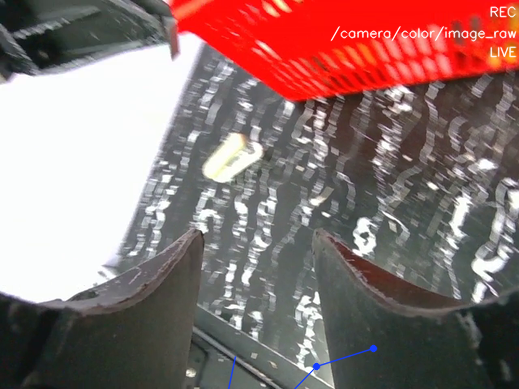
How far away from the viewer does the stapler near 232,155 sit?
52.6 cm.

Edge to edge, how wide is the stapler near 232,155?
5.9 cm.

